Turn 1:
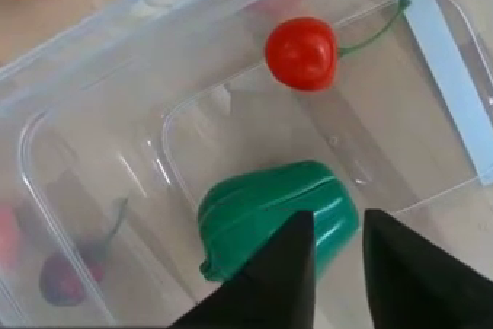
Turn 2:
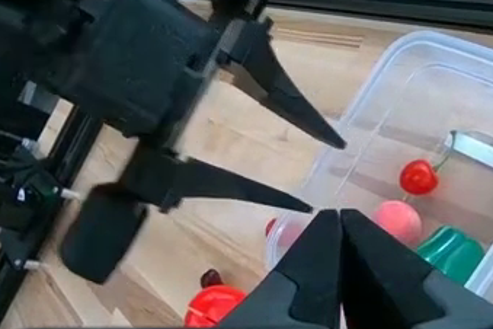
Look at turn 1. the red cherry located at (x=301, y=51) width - 2.5 centimeters
